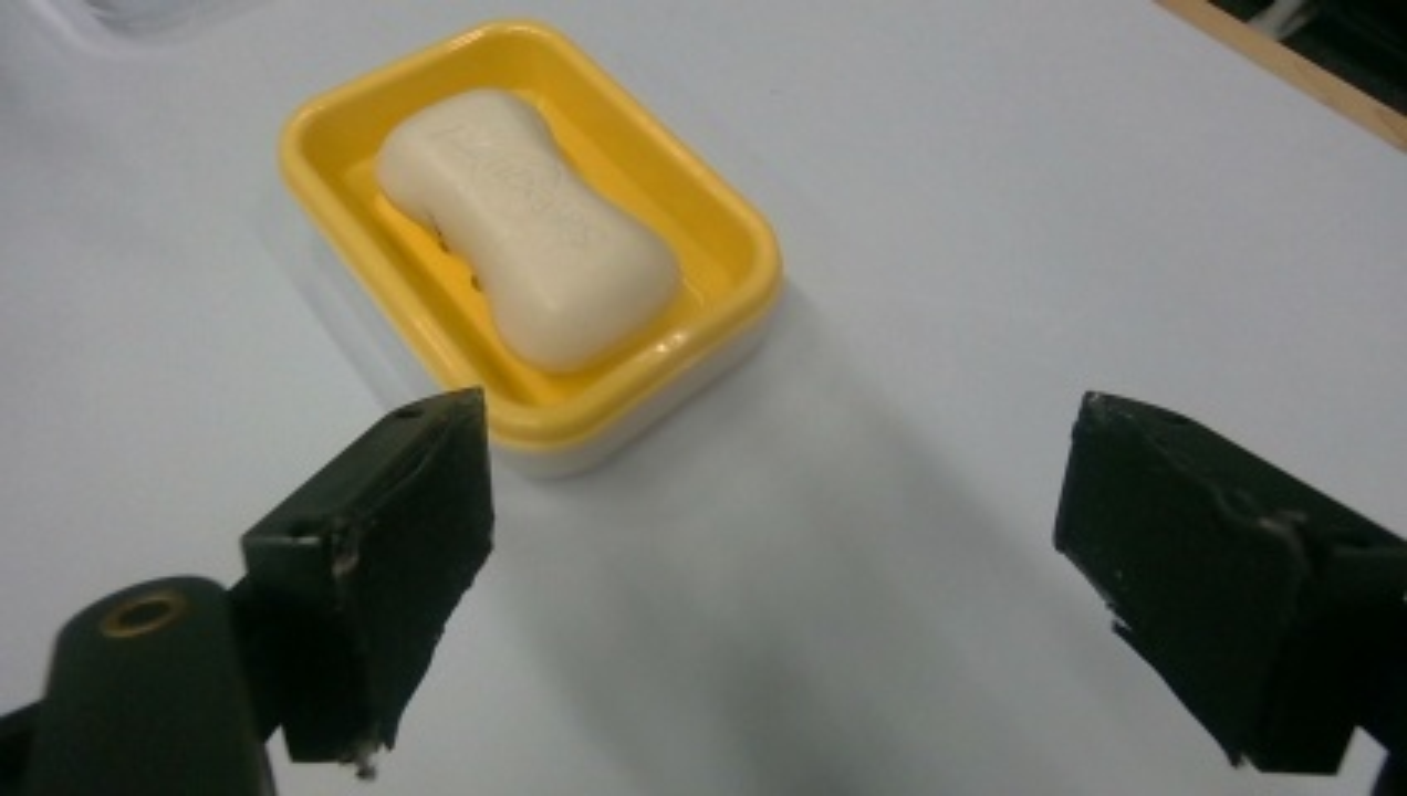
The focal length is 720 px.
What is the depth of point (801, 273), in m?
0.234
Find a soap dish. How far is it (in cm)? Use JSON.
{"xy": [565, 416], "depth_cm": 16.4}
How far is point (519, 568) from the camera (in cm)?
18.4
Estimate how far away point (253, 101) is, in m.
0.248
